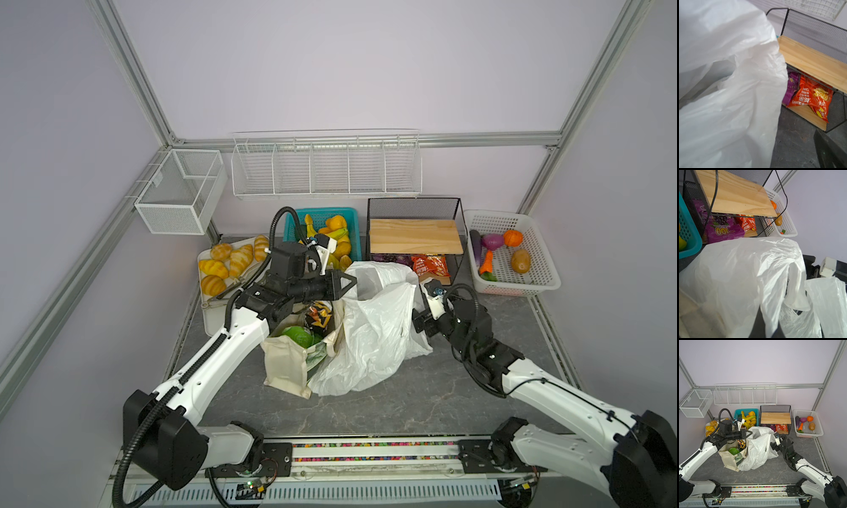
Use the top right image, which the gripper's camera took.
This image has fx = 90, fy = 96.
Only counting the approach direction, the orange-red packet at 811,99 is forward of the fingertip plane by 18.8cm.
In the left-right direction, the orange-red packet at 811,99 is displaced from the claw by 13.0cm to the right.
